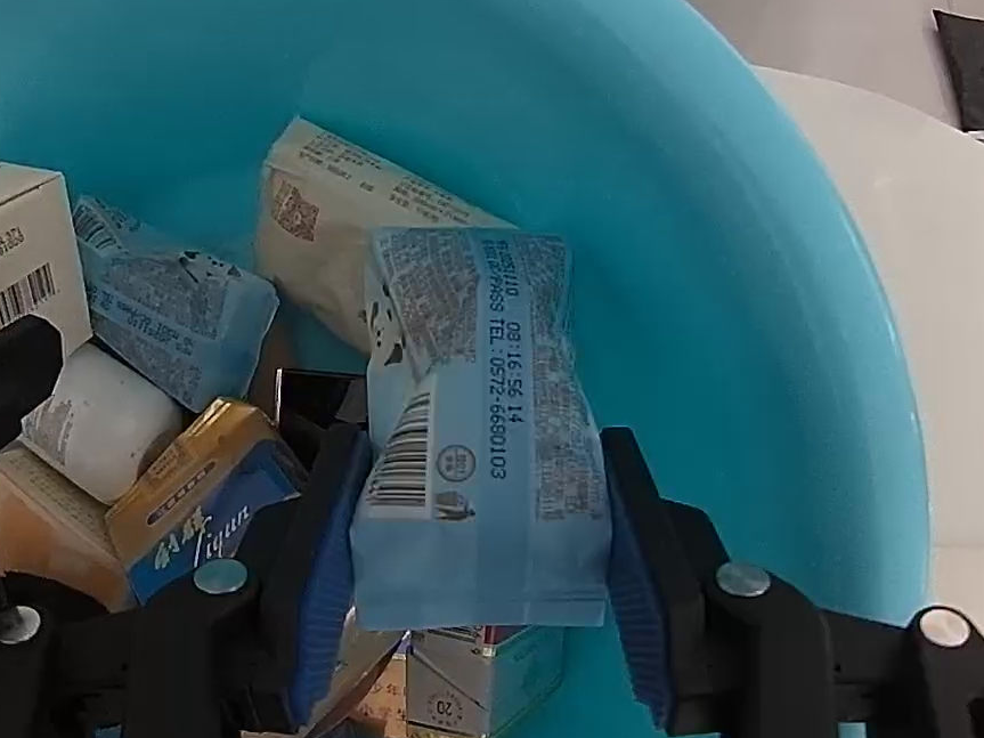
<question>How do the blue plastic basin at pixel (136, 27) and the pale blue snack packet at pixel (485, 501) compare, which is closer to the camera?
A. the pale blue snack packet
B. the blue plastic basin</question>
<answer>A.</answer>
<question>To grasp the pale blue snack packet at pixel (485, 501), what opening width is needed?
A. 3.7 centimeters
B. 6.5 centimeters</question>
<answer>A.</answer>
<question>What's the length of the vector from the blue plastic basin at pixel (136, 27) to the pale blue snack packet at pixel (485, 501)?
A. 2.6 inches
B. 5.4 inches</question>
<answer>B.</answer>
